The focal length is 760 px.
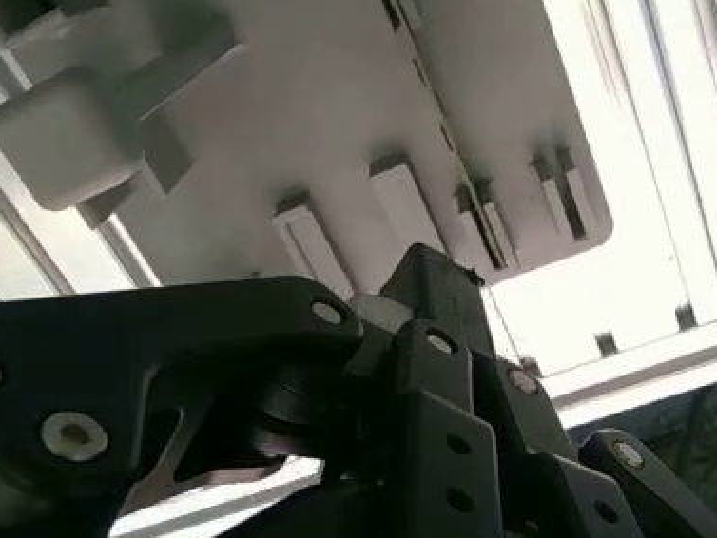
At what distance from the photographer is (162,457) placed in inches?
3.84

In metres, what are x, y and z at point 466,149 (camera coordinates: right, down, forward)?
(0.046, -0.050, 0.324)

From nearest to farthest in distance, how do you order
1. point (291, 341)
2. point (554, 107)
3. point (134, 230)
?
point (291, 341)
point (554, 107)
point (134, 230)

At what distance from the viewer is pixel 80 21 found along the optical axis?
30.3 centimetres

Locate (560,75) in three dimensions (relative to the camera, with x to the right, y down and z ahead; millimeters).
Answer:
(82, -78, 309)

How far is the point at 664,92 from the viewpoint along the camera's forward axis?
315mm

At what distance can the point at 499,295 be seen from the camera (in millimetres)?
365

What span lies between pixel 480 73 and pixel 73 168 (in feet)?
0.576

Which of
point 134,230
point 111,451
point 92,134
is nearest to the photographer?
point 111,451

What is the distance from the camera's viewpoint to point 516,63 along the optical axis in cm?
30.8

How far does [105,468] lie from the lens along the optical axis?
7.2cm

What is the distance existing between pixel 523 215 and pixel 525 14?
84 mm

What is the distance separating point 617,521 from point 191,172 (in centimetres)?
27.9

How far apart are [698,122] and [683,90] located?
0.016 m

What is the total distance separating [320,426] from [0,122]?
0.424 feet

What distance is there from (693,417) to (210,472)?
134.4 centimetres

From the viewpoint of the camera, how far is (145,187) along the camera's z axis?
344 mm

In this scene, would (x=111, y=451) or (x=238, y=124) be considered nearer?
(x=111, y=451)

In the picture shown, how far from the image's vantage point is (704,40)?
0.305 meters

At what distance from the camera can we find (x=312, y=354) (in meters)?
0.111

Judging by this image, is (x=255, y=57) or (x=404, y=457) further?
(x=255, y=57)

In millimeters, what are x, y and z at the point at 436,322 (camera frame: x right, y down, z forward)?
(14, 10, 136)

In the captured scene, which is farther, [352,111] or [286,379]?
[352,111]
